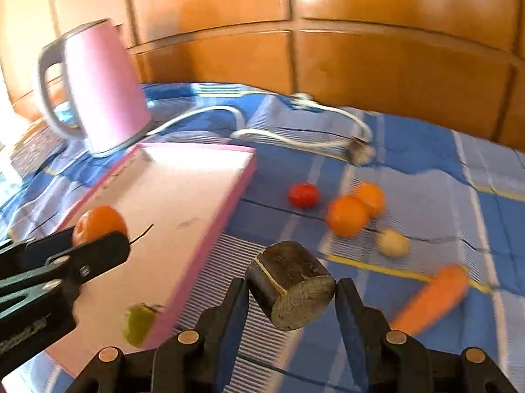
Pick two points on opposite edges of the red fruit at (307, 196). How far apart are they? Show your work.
Real size ≈ 3.3 cm
Edges: (287, 196), (320, 196)
Size in the image = 320 - 287 = 33 px
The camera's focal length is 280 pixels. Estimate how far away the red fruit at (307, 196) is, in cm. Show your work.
Depth = focal length × real size / size in the image = 280 × 3.3 / 33 = 28.0 cm
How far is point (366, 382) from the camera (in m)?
0.064
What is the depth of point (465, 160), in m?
0.337
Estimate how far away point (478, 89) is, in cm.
35.4
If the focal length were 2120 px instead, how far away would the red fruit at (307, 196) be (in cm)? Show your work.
Depth = focal length × real size / size in the image = 2120 × 3.3 / 33 = 212.0 cm
